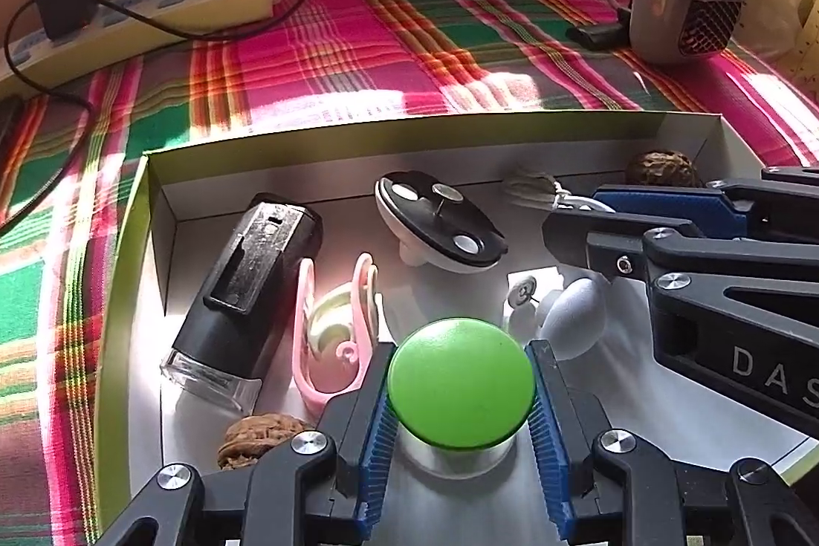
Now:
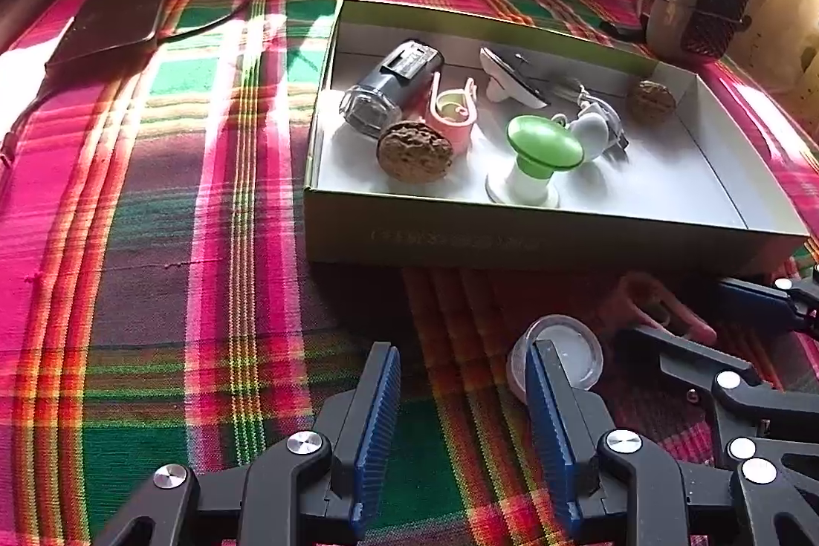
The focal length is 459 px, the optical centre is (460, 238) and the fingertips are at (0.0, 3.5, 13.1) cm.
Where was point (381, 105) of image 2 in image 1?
[210, 380]
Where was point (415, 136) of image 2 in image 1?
[263, 452]
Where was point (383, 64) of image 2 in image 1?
[210, 283]
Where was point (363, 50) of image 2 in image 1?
[213, 210]
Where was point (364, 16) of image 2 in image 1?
[195, 168]
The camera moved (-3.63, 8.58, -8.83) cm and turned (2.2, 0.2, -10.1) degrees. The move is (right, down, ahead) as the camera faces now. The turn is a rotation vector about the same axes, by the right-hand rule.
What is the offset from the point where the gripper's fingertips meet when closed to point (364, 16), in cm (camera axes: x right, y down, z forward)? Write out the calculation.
Match in image 1: (195, 168)
Lens distortion: too large to triangulate
Depth by eye ≈ 22.4 cm
Right of the camera ≈ -5.2 cm
Down from the camera ≈ -12.0 cm
From the fingertips = (right, down, depth) - fingertips = (-5.2, -12.0, 22.4) - (0.0, 3.5, 13.1) = (-5.2, -15.5, 9.3) cm
Would the fingertips close on that exact spot? no
